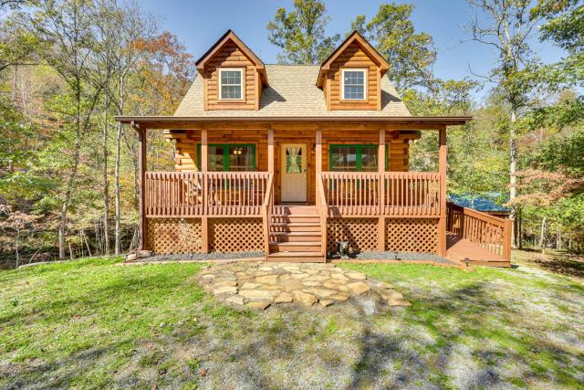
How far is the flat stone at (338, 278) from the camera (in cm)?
596.9
